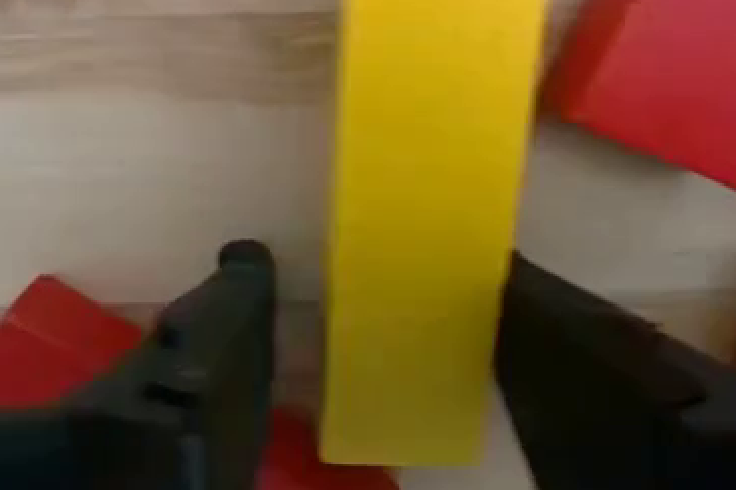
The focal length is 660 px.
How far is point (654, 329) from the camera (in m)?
0.075
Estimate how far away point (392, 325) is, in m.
0.087
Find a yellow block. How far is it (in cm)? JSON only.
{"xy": [430, 204], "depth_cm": 8.3}
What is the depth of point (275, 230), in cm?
9.5
